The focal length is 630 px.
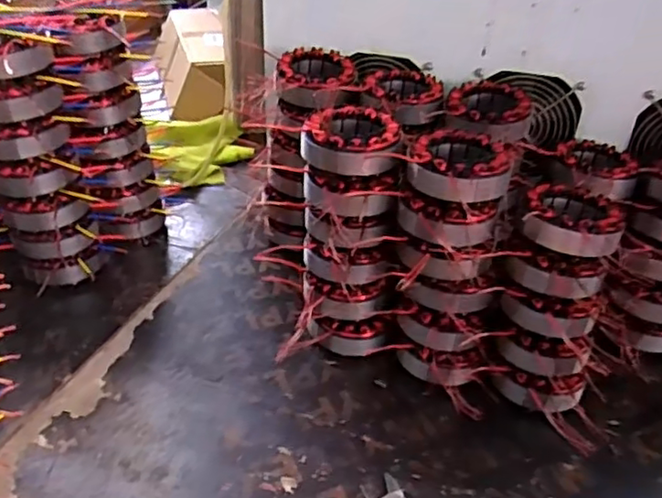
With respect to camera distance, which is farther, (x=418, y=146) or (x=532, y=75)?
(x=532, y=75)

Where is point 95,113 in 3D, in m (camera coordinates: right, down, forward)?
(-0.244, -0.140, 0.651)

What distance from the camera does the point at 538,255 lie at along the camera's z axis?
53.9 centimetres

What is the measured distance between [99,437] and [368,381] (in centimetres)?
24.6

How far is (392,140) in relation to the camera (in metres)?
0.530

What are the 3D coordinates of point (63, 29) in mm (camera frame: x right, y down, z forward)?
(-254, -208, 596)

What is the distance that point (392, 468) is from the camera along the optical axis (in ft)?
1.724

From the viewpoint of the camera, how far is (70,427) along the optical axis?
0.537 meters

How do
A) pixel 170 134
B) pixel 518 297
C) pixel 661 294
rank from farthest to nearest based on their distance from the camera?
pixel 170 134, pixel 661 294, pixel 518 297

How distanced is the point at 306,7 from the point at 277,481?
496mm

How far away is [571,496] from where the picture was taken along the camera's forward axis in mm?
515

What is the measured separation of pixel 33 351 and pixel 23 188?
0.160 meters

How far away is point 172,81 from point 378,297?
0.733 m

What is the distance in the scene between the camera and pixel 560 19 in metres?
0.618

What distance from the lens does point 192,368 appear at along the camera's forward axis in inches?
23.80

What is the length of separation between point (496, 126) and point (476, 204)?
0.426ft

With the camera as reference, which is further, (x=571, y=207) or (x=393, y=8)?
(x=393, y=8)

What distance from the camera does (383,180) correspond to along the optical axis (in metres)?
0.549

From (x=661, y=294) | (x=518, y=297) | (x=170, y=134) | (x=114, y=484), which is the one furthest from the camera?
(x=170, y=134)

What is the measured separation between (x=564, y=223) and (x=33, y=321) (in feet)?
1.737

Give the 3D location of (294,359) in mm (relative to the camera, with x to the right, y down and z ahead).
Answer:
(-36, 110, 625)

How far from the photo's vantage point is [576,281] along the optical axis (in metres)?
0.517

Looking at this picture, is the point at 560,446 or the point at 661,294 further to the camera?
the point at 661,294
